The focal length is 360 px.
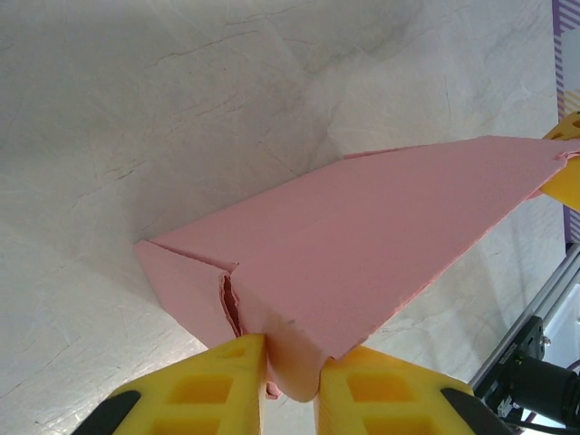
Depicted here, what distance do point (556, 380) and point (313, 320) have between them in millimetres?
477

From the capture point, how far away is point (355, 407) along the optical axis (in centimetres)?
5.8

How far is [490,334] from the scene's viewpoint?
0.430 m

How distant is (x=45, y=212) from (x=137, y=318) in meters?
0.066

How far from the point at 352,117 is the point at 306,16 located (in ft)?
0.243

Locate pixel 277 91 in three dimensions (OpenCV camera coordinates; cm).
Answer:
(-0.4, -8.0, 22.1)

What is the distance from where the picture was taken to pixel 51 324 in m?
0.157

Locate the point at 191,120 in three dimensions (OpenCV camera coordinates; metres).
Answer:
(-0.050, -0.053, 0.190)

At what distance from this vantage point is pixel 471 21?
1.163ft

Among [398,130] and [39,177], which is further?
[398,130]

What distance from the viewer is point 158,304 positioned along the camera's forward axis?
0.608 ft

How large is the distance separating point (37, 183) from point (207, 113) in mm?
88

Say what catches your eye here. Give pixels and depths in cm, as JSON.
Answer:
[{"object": "box", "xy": [362, 246], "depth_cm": 10.2}]

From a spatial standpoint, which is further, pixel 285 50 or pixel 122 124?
pixel 285 50

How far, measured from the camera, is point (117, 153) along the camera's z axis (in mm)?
169

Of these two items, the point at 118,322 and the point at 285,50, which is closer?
the point at 118,322

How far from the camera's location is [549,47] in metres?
0.480

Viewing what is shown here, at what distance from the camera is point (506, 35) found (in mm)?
401
